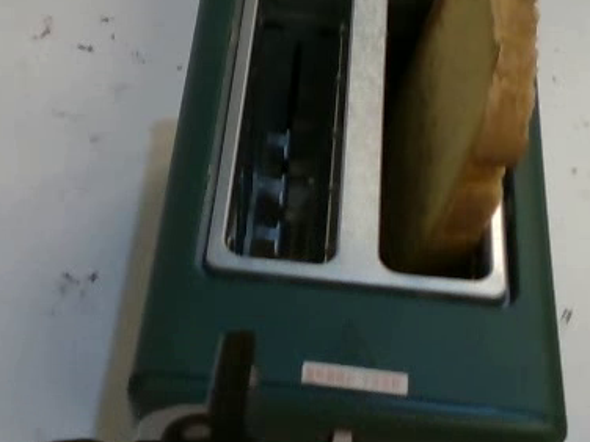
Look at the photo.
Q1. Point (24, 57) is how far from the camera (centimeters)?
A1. 54.5 centimetres.

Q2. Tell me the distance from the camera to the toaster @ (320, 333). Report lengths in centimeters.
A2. That's 28.1 centimetres.

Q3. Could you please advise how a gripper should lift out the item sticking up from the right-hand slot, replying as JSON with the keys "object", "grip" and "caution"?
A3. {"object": "bread", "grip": "hold the exposed part gently by its two flat faces and lift it along the slot's opening", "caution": "avoid squeezing hard, as it is soft, and keep clear of the metal inside the slot, which may be hot"}

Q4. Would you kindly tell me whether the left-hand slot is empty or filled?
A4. The left-hand slot is empty.

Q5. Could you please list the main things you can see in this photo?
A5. I can see a dark green two-slot toaster with a small pale label, and a piece of bread, on a whitish surface with dark specks.

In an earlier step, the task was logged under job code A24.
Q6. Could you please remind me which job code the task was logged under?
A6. The task was logged under job code A24.

